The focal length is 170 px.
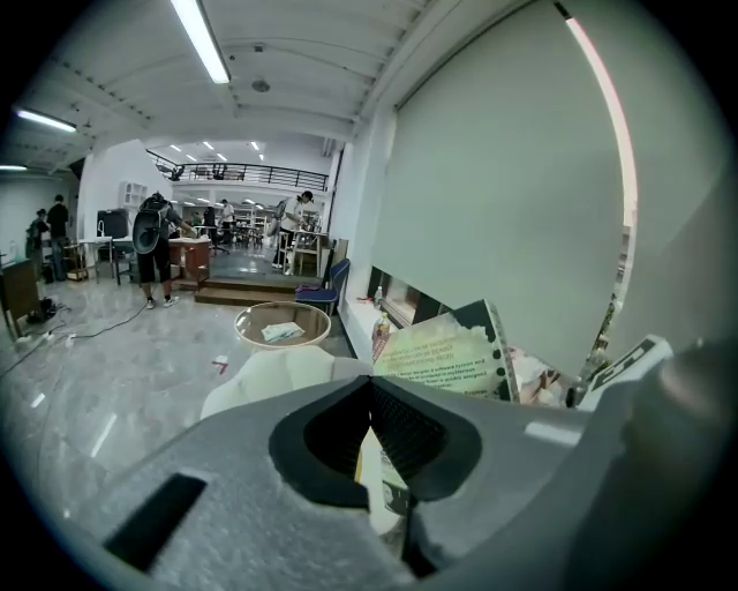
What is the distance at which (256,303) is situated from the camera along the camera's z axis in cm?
199.5

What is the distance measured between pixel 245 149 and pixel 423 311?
7.186m

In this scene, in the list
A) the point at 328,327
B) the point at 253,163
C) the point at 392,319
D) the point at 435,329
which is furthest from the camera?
the point at 253,163

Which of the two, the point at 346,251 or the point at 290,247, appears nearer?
the point at 346,251

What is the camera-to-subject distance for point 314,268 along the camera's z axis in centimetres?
316.1

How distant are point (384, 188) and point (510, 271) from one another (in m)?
1.522

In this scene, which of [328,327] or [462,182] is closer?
[462,182]

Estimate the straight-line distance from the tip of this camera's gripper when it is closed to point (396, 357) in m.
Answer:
0.112

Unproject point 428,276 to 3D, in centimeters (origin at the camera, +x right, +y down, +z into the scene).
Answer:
(32.7, -7.9, 94.3)

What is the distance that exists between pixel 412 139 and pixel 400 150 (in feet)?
0.645

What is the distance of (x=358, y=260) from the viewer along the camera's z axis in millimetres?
1775

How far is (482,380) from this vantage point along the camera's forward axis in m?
0.123

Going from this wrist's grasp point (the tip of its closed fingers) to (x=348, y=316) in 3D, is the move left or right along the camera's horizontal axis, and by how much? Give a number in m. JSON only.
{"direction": "left", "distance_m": 0.210}

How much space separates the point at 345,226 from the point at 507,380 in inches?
91.40

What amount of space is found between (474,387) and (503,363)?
33 millimetres

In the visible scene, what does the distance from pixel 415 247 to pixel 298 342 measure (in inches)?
35.10

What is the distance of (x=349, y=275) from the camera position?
178.5 cm

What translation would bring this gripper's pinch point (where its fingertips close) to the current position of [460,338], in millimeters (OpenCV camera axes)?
(78, -8, 41)

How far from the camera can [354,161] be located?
2.095 metres

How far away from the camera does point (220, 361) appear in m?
1.063

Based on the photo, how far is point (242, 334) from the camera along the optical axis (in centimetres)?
80.1

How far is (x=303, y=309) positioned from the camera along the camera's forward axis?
1.236m

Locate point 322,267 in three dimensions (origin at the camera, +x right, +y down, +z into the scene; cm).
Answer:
(-80.5, -39.8, 288.0)

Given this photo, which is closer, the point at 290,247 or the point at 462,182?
the point at 462,182

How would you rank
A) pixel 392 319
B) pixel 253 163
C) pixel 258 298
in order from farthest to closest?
pixel 253 163
pixel 258 298
pixel 392 319

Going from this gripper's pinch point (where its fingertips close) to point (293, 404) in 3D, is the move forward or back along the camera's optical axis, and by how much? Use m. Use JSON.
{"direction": "back", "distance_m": 0.044}

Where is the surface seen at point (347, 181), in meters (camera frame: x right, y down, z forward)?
(-0.335, -1.650, 2.382)
